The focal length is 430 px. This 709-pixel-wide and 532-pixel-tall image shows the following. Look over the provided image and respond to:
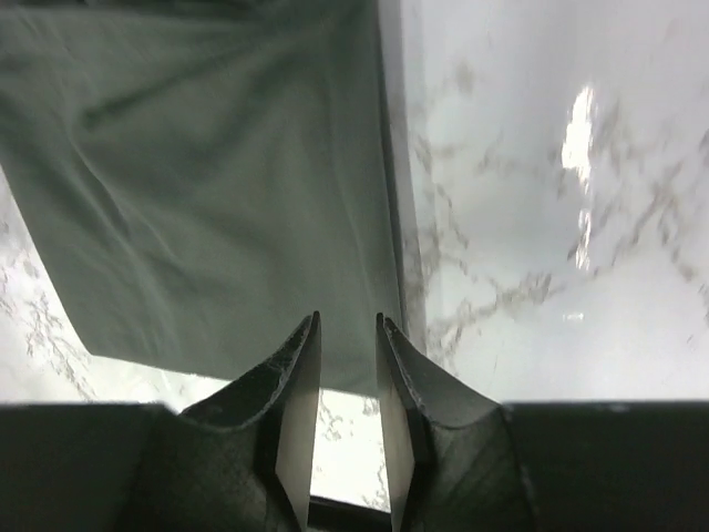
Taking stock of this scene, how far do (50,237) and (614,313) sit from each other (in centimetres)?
28.6

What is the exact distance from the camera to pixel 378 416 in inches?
9.17

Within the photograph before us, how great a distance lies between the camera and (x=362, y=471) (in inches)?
10.17

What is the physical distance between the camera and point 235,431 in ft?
0.145

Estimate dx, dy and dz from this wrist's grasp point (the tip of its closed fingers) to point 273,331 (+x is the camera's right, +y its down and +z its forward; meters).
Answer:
(-0.037, 0.011, 0.066)

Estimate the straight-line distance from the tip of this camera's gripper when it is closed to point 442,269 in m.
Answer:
0.054

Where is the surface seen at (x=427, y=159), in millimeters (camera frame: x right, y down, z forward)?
(28, -40, 162)

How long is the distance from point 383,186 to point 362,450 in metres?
0.160

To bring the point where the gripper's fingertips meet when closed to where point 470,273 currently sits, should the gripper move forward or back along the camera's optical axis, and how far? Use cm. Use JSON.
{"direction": "forward", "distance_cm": 2.8}

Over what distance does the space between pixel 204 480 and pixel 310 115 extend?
143mm

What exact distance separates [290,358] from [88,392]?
1.014 ft

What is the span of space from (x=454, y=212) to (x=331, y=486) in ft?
0.664

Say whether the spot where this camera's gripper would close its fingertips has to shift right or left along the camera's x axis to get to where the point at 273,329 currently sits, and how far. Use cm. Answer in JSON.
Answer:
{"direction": "left", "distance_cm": 3.7}

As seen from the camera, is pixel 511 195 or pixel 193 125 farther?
pixel 193 125

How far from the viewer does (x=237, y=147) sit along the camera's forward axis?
17.9 cm

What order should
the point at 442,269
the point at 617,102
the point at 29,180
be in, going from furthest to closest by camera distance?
the point at 29,180
the point at 442,269
the point at 617,102

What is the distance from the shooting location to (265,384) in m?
0.088

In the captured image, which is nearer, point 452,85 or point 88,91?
point 452,85

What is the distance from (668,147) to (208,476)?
0.156 m

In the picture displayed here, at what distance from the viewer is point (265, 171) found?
17.9 cm

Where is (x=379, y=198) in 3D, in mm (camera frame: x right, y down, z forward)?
(11, -26, 169)

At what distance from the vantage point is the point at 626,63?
0.422 ft

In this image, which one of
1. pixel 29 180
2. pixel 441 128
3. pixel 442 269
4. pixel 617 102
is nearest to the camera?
pixel 617 102

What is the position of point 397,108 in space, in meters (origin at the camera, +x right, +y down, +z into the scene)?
(0.016, -0.058, 0.158)

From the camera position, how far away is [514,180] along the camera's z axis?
15.5 cm

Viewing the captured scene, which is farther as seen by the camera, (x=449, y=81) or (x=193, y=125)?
(x=193, y=125)

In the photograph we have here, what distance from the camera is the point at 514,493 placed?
3.3 centimetres
